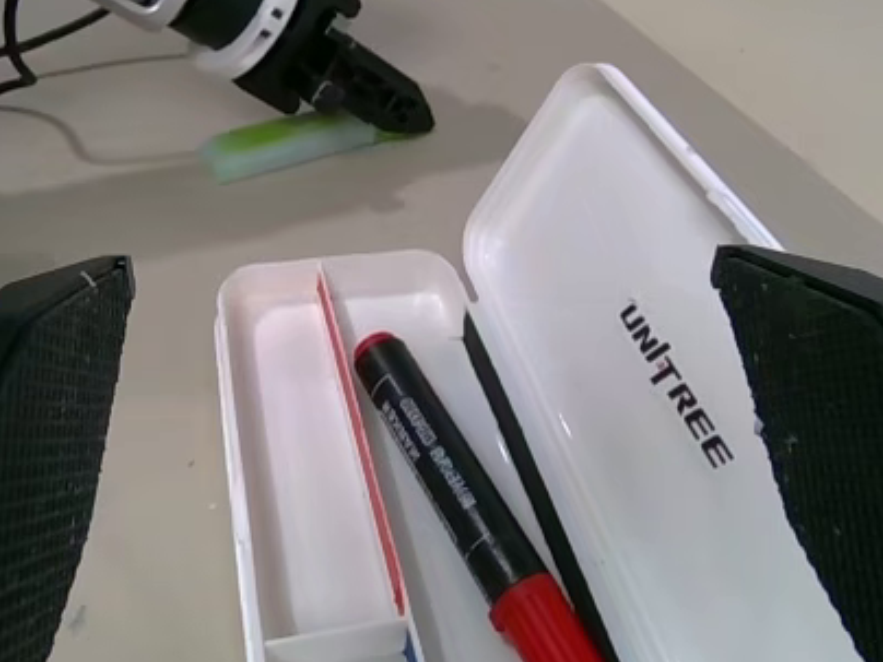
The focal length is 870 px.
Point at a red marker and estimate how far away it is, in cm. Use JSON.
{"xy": [532, 612], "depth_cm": 20.7}
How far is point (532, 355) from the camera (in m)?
0.270
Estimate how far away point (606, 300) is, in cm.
24.4
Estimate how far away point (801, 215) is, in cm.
38.7
